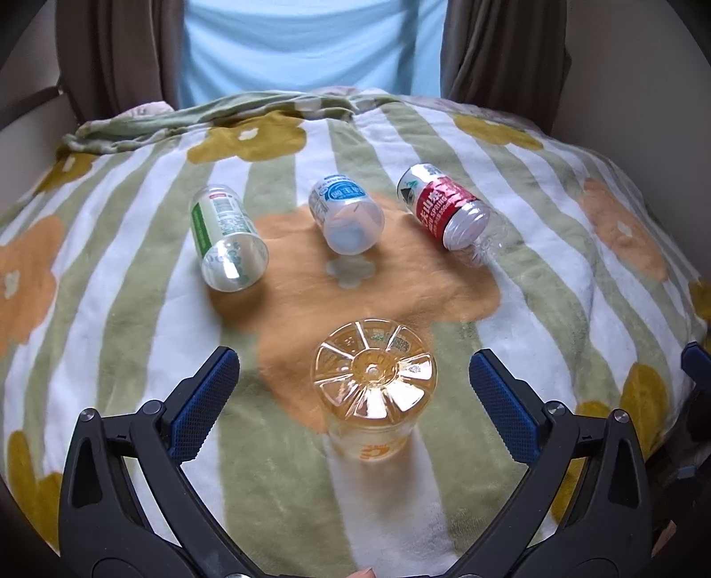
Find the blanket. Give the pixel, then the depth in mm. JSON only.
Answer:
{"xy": [554, 275], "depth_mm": 282}

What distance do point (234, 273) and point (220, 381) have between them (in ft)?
0.476

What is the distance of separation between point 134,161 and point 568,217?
2.949ft

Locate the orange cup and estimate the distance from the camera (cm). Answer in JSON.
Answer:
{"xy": [373, 390], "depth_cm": 11.1}

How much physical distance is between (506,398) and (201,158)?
0.566 meters

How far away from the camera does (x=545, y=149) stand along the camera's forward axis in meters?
0.536

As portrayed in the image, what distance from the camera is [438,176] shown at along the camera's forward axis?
0.956 feet

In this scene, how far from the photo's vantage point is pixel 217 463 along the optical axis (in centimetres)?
13.4

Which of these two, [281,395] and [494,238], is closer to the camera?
[281,395]

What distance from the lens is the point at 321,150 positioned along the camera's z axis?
0.460 m

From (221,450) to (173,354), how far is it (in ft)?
0.303

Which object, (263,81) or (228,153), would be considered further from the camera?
(263,81)

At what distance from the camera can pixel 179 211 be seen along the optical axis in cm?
32.7

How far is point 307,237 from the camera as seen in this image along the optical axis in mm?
297

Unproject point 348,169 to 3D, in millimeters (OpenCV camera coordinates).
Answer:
(-12, -177, 425)

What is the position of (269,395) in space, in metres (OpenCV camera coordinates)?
(-0.061, 0.083, 0.175)

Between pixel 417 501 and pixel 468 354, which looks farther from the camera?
pixel 468 354

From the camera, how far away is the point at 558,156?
508 mm

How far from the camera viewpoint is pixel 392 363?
0.121m
